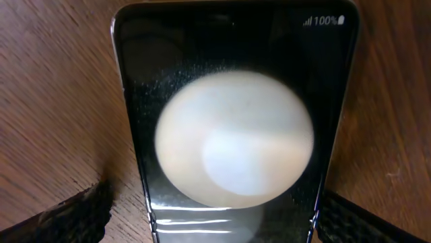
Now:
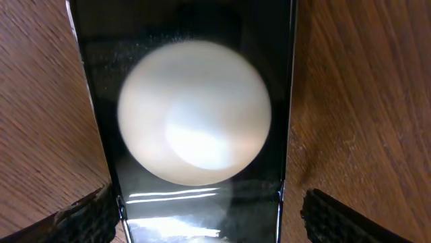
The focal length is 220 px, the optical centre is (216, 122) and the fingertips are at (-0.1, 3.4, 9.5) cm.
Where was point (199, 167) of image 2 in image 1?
[231, 192]
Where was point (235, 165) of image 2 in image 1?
[268, 193]
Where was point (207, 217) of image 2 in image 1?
[234, 237]
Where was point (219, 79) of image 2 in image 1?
[263, 110]
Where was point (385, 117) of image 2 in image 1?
out of view
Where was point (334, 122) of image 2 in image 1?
[378, 154]
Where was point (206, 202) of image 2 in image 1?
[235, 223]
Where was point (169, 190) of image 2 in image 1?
[199, 210]
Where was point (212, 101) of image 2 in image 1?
[253, 131]
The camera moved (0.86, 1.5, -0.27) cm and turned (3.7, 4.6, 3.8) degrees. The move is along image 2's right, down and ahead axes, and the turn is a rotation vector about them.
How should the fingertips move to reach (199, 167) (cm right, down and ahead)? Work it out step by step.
In image 1: (231, 192)
Lens distortion: small
Corrected for the turn = (231, 192) rotated by (-3.7, -4.6, -3.8) degrees = (219, 207)
Disparity in y = 207 - 167 = 40 px
Pixels from centre = 207 - 122 = 85 px
Depth = (focal length × move down - pixels from centre × move ahead) / disparity = (220 × 1.5 - 85 × (-0.27)) / 40 = (330 - (-22.95)) / 40 = 352.95 / 40 = 8.8 cm
Right of the camera = (x - centre x) × depth / focal length = (199 - 216) × 8.8 / 220 = -0.7 cm
Down from the camera = (y - centre y) × depth / focal length = (167 - 122) × 8.8 / 220 = 1.8 cm
From the fingertips = (right, down, depth) - fingertips = (-0.7, 1.8, 8.8) - (-0.1, 3.4, 9.5) = (-0.6, -1.6, -0.7) cm
Between the fingers? maybe
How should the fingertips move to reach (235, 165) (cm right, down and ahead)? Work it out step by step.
In image 1: (268, 193)
Lens distortion: small
Corrected for the turn = (268, 193) rotated by (-3.7, -4.6, -3.8) degrees = (256, 205)
Disparity in y = 205 - 165 = 40 px
Pixels from centre = 205 - 122 = 83 px
Depth = (focal length × move down - pixels from centre × move ahead) / disparity = (220 × 1.5 - 83 × (-0.27)) / 40 = (330 - (-22.41)) / 40 = 352.41 / 40 = 8.8 cm
Right of the camera = (x - centre x) × depth / focal length = (235 - 216) × 8.8 / 220 = 0.8 cm
Down from the camera = (y - centre y) × depth / focal length = (165 - 122) × 8.8 / 220 = 1.7 cm
From the fingertips = (right, down, depth) - fingertips = (0.8, 1.7, 8.8) - (-0.1, 3.4, 9.5) = (0.9, -1.7, -0.7) cm
Between the fingers? maybe
